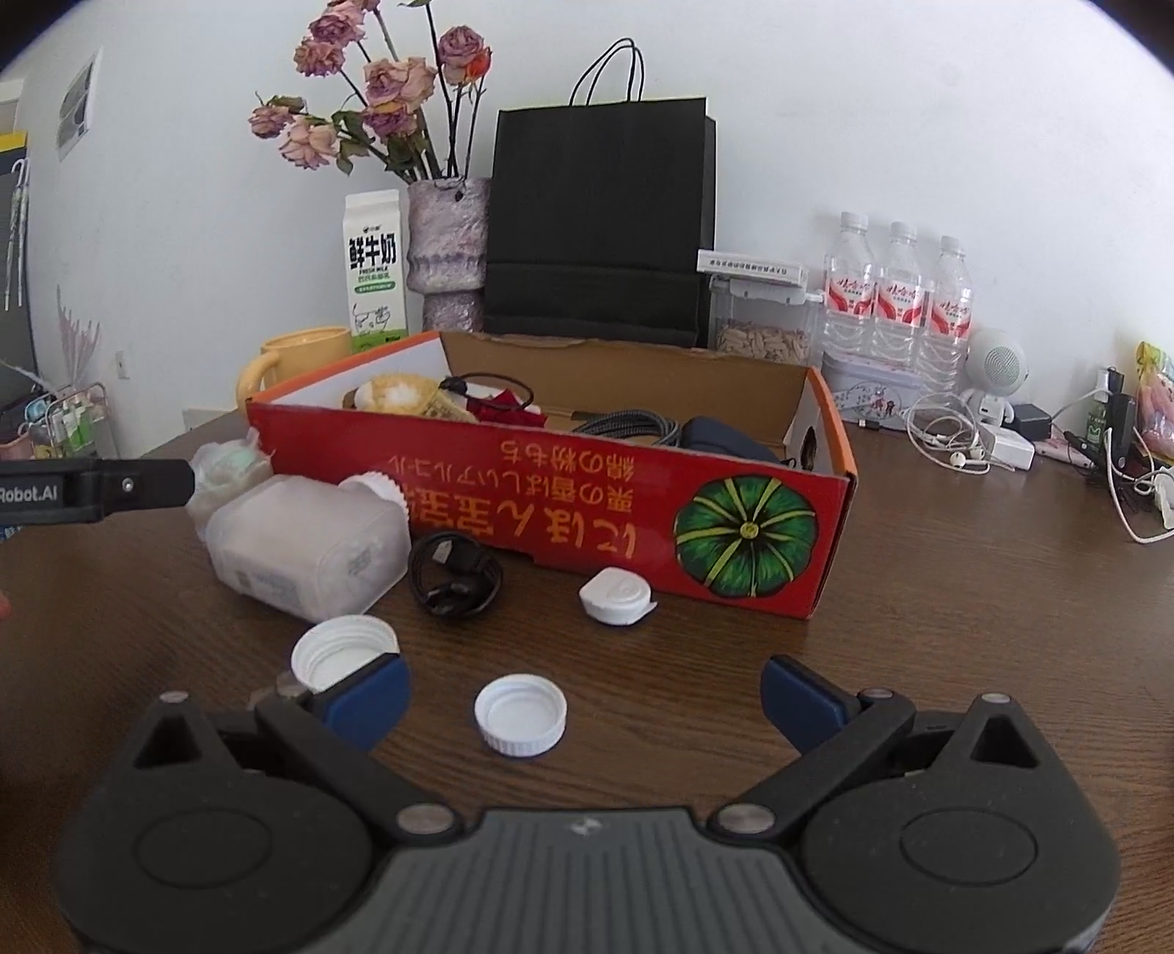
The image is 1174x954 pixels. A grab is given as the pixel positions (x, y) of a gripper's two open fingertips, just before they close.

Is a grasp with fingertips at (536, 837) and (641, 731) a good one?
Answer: No

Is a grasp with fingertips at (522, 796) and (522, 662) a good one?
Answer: Yes

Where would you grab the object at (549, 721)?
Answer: [[449, 721], [596, 721]]

